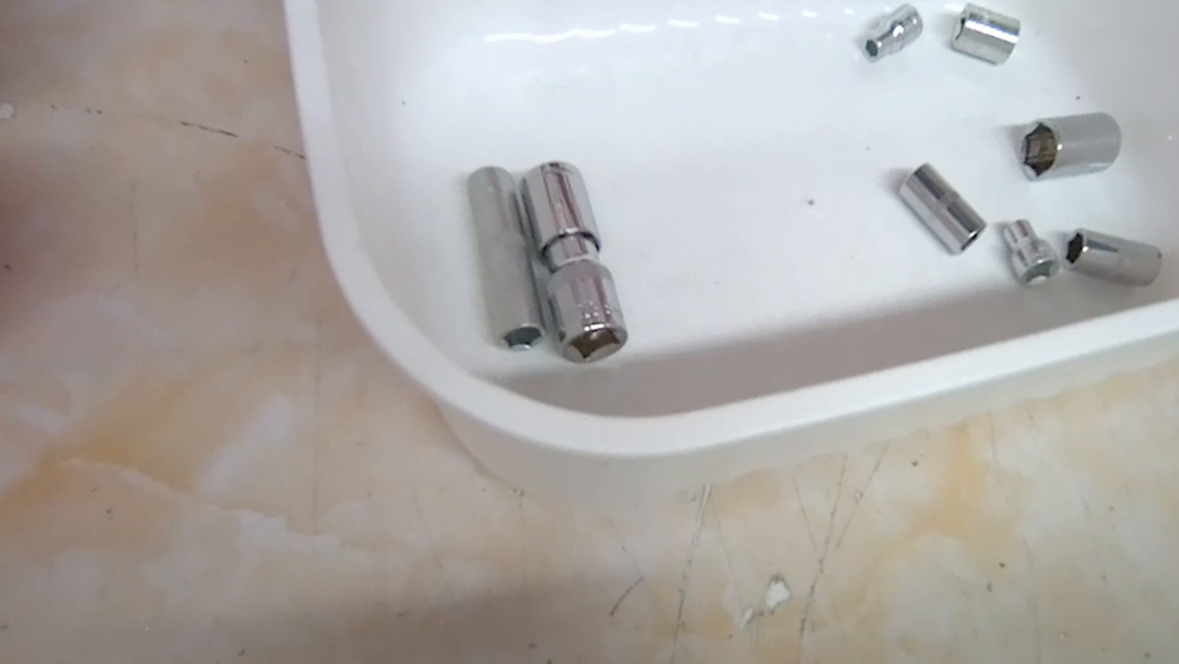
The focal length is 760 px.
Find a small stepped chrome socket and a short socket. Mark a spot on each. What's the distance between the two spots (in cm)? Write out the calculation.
Small stepped chrome socket: pixel (557, 207), depth ~ 19.0 cm
Short socket: pixel (1069, 145), depth ~ 23.8 cm
Offset across the image ~ 15.3 cm
Depth offset = 23.8 - 19.0 = 4.8 cm
Total distance = sqrt(offset across the image**2 + depth offset**2) = sqrt(15.3**2 + 4.8**2) = 16.0 cm
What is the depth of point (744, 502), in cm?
18.6
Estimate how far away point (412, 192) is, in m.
0.20
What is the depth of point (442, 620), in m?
0.16
